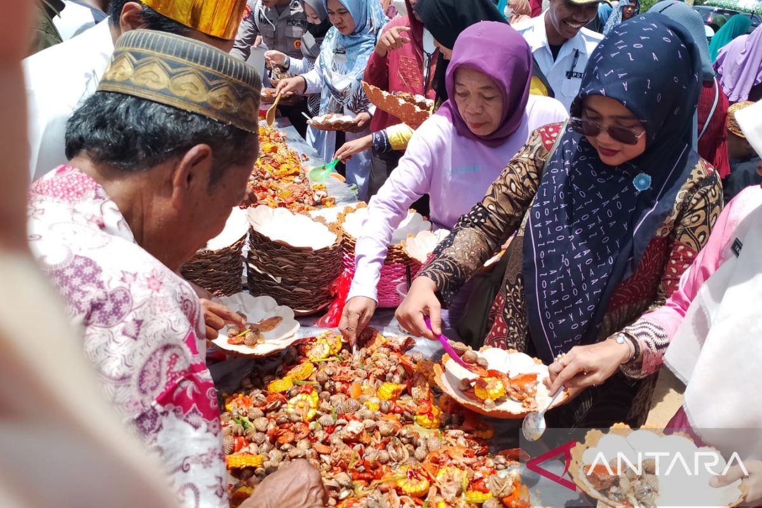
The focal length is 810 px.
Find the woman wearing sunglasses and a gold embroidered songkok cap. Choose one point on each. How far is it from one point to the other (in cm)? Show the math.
Woman wearing sunglasses: at (592, 218), depth ≈ 160.5 cm
Gold embroidered songkok cap: at (184, 77), depth ≈ 108.6 cm
Gap in the image plane ≈ 70.2 cm
Depth gap = 160.5 - 108.6 = 51.9 cm
Total distance = √(gap in the image plane² + depth gap²) = √(70.2² + 51.9²) = 87.3 cm
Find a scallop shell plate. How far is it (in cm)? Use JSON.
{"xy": [500, 364], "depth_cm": 160.0}
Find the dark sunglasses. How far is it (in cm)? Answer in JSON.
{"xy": [609, 129], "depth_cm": 152.2}
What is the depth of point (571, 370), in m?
1.433
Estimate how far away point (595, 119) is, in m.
1.541
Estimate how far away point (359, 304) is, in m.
1.737
